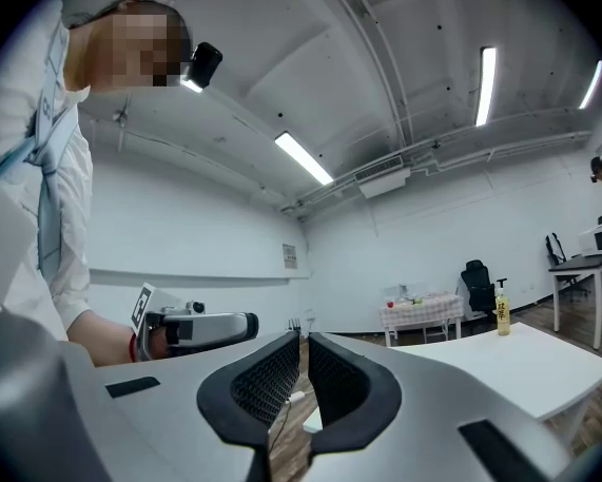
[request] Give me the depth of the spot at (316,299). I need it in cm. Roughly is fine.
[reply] 367 cm.
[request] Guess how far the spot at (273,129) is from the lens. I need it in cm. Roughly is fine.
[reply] Close to 210 cm.
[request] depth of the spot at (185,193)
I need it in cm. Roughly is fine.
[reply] It's about 202 cm away.
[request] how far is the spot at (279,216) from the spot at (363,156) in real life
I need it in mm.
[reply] ~2153 mm
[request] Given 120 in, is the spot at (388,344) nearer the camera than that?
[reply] yes
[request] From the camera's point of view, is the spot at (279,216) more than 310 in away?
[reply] no
